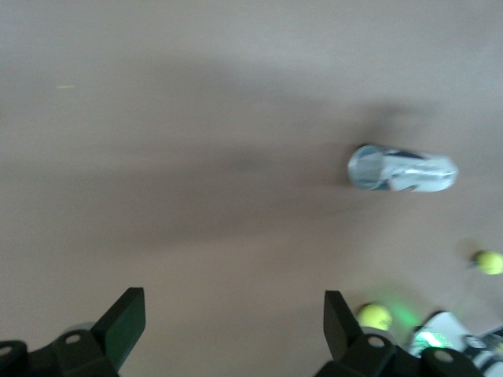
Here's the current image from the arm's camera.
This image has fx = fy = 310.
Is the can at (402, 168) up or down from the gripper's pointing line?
Up

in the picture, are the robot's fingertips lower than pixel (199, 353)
No

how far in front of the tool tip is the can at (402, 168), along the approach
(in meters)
Approximately 0.355 meters

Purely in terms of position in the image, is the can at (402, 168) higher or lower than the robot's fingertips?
Higher

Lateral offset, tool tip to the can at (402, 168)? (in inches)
Right by 10.3 inches

